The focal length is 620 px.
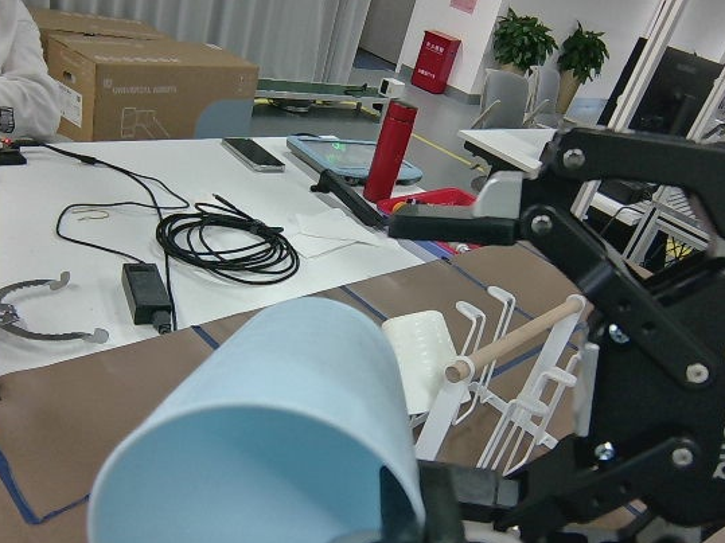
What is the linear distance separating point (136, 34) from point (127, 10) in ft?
1.25

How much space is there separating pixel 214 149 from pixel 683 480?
1.34 meters

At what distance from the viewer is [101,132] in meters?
2.73

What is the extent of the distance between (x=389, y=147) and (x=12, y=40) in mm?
871

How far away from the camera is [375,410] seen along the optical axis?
0.473 ft

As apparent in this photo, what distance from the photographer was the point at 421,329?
54.6 centimetres

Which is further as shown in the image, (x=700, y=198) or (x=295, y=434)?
(x=295, y=434)

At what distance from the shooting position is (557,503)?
0.18 meters

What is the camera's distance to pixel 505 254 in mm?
1148

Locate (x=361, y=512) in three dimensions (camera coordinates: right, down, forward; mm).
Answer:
(0, 70, 181)

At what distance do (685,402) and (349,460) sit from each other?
0.317ft

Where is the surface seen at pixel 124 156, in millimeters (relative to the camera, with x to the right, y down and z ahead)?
(-469, -227, 1244)

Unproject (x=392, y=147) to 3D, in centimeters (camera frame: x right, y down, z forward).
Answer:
(6.3, -26.2, 131.7)

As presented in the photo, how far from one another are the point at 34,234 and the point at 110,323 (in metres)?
0.23

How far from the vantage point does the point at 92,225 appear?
987mm

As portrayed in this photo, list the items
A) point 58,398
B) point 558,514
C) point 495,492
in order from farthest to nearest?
point 58,398
point 495,492
point 558,514

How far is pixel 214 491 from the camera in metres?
0.17

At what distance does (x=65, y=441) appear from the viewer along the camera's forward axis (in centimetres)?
53.1

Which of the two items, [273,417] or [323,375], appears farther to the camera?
[273,417]

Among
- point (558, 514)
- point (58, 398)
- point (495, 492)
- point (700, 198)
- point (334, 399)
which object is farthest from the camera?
point (58, 398)

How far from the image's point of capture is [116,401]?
1.923 ft

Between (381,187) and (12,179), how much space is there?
69.4 cm

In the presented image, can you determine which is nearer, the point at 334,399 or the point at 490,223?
the point at 334,399
